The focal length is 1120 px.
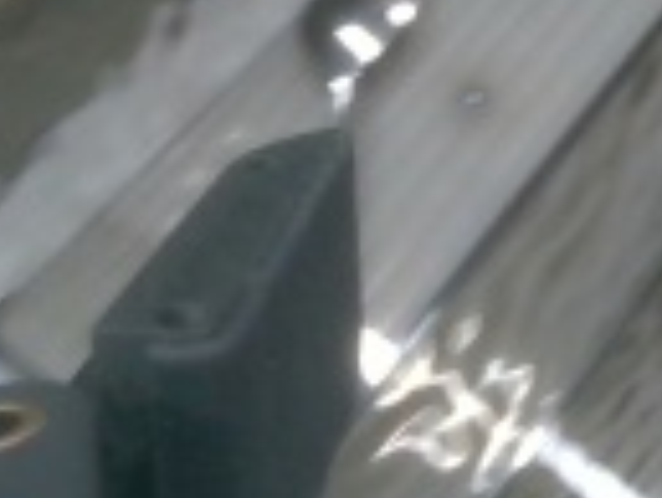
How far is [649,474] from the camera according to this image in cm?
21.8

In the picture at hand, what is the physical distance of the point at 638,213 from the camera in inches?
9.15

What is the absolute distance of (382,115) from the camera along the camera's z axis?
1.052 feet

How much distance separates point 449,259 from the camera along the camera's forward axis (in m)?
0.287

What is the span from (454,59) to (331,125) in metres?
0.041

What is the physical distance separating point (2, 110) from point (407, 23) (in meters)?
0.116

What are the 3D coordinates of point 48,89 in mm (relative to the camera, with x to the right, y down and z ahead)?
(-70, -42, 304)

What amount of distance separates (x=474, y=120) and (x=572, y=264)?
99 millimetres

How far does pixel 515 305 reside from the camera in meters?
0.209

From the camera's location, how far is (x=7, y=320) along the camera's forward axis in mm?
323

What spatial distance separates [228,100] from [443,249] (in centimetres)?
9.1

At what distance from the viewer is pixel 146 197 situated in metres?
0.332

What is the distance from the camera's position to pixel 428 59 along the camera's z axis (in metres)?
0.328

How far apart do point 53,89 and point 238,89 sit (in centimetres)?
5.9

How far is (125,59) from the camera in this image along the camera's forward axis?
1.040 ft

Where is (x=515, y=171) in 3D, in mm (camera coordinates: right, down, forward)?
(50, -20, 296)

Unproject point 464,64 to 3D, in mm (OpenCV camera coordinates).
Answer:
(39, -54, 322)
